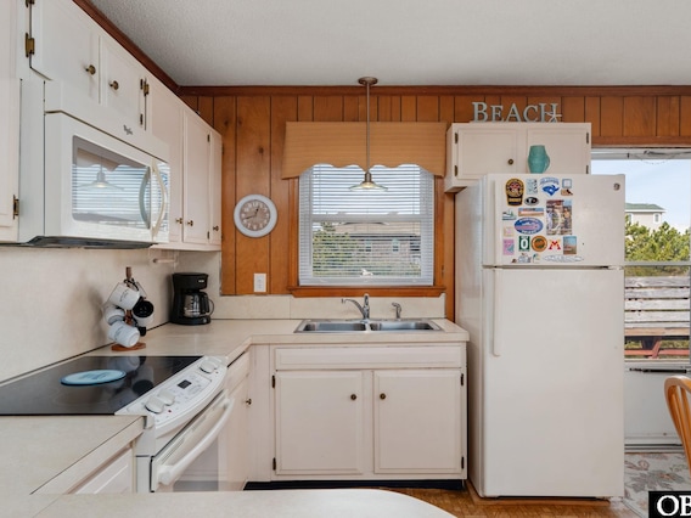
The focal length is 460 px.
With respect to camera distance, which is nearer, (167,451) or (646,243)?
(167,451)

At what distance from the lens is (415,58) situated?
8.48 feet

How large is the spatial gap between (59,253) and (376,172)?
193cm

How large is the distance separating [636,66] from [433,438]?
245cm

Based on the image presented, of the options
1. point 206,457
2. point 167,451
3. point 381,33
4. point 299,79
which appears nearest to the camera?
point 167,451

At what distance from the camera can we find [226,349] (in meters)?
2.08

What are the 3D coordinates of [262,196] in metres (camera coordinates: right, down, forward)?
(-0.56, -0.42, 3.08)

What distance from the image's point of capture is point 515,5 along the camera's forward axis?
202 cm

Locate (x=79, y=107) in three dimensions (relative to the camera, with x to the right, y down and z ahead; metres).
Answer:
(-0.77, -0.44, 1.34)

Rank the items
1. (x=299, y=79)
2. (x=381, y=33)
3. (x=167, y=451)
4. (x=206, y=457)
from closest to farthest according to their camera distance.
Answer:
1. (x=167, y=451)
2. (x=206, y=457)
3. (x=381, y=33)
4. (x=299, y=79)

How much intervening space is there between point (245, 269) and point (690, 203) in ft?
9.97

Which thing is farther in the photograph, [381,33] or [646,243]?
[646,243]

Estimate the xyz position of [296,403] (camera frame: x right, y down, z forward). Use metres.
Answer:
(-0.27, 0.78, 2.49)

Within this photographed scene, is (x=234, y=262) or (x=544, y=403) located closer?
(x=544, y=403)

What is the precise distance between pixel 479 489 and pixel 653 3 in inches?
97.2

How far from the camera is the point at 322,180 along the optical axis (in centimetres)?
311

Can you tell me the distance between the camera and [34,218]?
1.27m

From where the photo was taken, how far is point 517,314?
2.33 meters

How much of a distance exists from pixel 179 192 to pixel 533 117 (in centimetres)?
229

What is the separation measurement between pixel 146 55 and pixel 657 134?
10.6ft

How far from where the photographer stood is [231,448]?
2111 mm

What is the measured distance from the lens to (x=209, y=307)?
297cm

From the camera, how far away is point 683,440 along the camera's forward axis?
1261 millimetres
